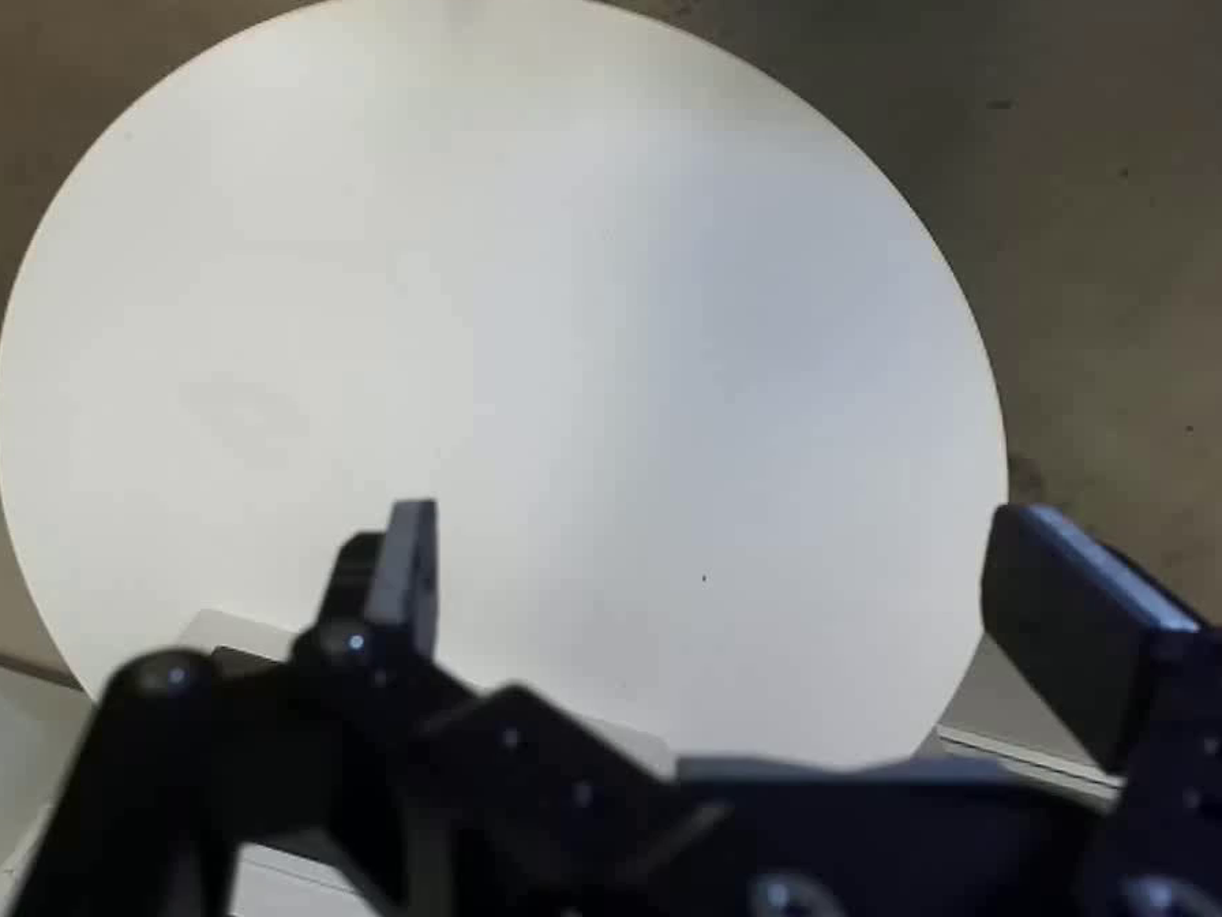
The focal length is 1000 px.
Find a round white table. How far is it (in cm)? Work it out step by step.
Pixel: (518, 274)
Edges: (6, 313), (998, 407)
Apparent span = sqrt((998 - 6)^2 + (407 - 313)^2) = 996 px
Actual span: about 82.9 cm
Depth = focal length * actual span / apparent span = 1000 * 82.9 / 996 = 83.2 cm
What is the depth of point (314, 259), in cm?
80.8
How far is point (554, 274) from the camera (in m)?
0.785
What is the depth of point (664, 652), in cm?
90.1
